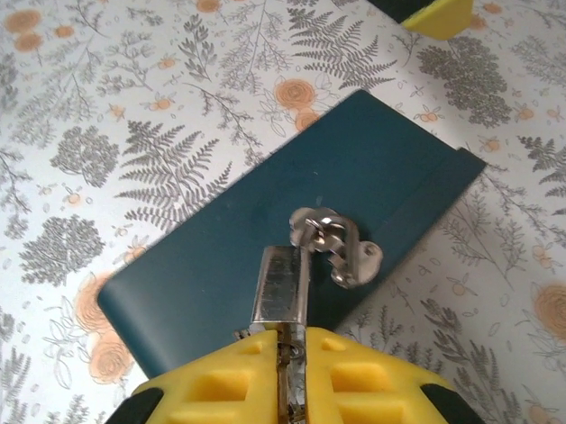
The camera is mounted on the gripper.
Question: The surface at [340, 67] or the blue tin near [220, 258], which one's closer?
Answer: Looks like the blue tin near [220, 258].

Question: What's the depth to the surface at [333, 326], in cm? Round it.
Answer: Roughly 12 cm.

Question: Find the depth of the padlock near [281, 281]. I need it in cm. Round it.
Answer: I'd say 10 cm.

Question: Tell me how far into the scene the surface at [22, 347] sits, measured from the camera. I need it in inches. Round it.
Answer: Close to 10 in.

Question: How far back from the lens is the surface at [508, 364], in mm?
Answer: 238 mm or so.

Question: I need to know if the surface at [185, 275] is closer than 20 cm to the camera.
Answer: yes

